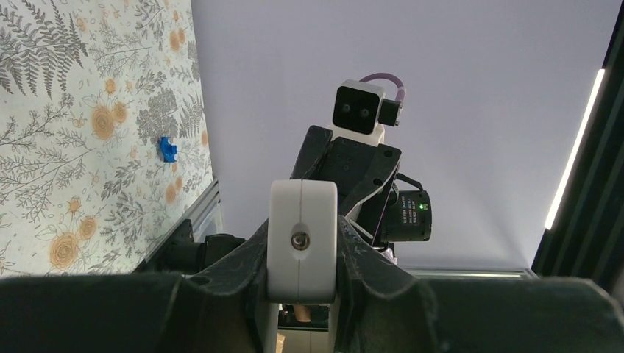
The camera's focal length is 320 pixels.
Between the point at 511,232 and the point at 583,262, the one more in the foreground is the point at 511,232.
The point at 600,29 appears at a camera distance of 0.717 meters.
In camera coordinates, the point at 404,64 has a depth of 0.759 meters.
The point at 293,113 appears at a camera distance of 0.815 meters.
